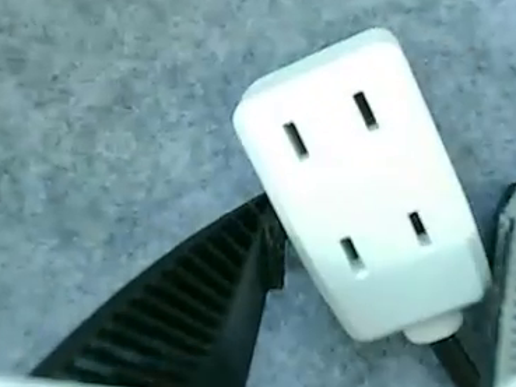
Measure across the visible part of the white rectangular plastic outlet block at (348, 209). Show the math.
Actual size: about 2.9 cm
Endpoints: (289, 237), (451, 163)
Size in the image = sqrt((451 - 289)^2 + (237 - 163)^2) = 178 px
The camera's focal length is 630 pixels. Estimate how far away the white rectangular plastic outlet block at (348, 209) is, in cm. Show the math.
Depth = focal length * actual size / size in the image = 630 * 2.9 / 178 = 10.3 cm
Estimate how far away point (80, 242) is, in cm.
13.0
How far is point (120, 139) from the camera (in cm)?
12.3
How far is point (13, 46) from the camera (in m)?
0.120
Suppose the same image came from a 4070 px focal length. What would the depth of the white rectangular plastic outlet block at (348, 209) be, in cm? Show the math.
Depth = focal length * actual size / size in the image = 4070 * 2.9 / 178 = 66.3 cm
